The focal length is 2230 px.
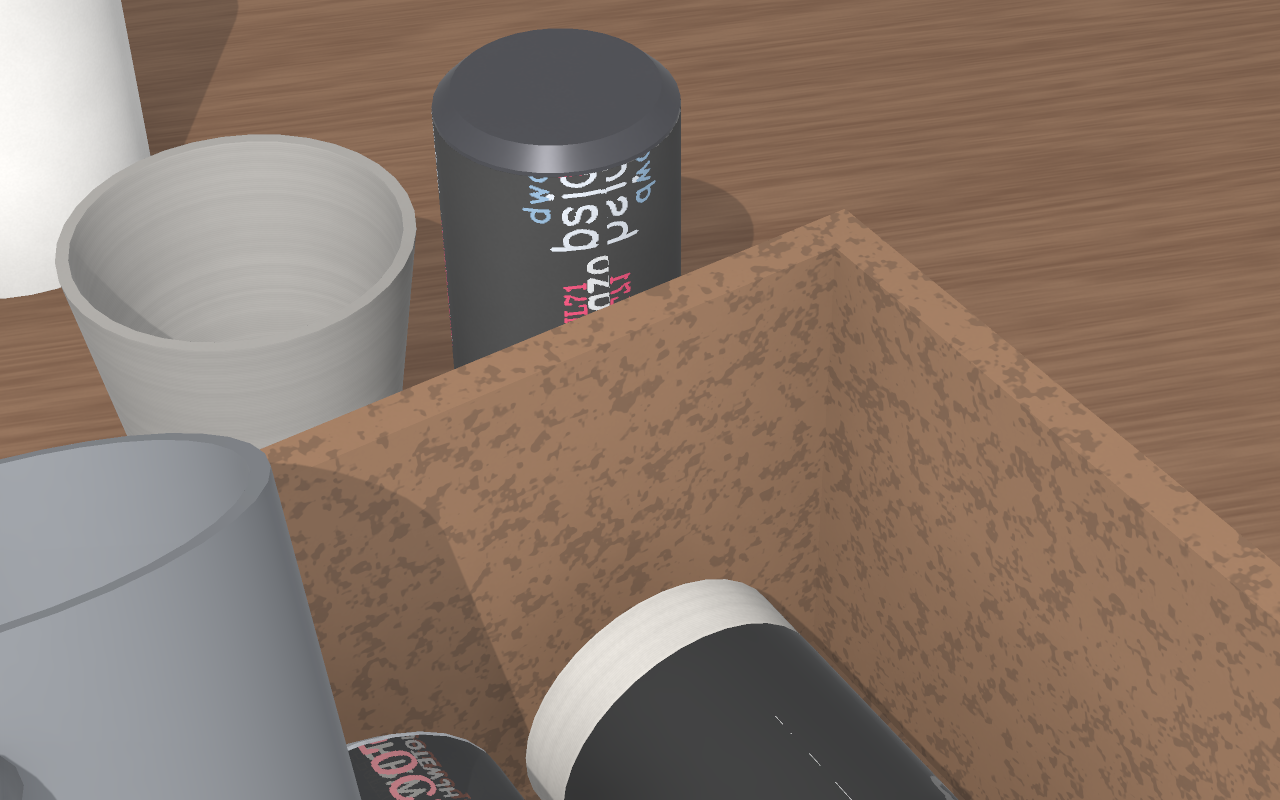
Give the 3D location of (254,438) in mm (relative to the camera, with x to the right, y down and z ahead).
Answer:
(-88, 9, 510)

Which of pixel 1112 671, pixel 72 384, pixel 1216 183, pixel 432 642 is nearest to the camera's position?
pixel 1112 671

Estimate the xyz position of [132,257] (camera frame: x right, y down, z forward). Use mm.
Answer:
(-124, -35, 544)

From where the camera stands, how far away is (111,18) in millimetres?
616

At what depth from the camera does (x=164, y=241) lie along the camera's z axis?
551 millimetres

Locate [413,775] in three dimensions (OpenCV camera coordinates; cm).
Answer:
(-4.1, 6.9, 40.8)

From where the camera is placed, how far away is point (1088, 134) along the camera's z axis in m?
0.691

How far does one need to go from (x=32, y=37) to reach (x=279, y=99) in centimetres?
13.0

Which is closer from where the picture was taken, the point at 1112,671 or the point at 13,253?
the point at 1112,671

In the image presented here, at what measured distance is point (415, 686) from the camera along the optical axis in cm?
45.7

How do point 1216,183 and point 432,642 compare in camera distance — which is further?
point 1216,183

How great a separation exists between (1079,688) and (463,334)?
157 mm

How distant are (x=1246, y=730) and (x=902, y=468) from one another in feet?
0.320

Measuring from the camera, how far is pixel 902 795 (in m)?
0.417

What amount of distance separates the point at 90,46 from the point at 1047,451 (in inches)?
12.41

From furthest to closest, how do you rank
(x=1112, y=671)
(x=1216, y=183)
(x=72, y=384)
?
(x=1216, y=183), (x=72, y=384), (x=1112, y=671)

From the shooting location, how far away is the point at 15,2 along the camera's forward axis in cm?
58.1

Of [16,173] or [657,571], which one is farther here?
[16,173]

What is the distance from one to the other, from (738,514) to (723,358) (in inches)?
1.84

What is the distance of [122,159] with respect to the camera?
0.637 m

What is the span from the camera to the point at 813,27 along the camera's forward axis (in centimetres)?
73.9

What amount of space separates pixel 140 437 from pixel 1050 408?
6.57 inches

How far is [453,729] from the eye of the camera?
1.547 feet
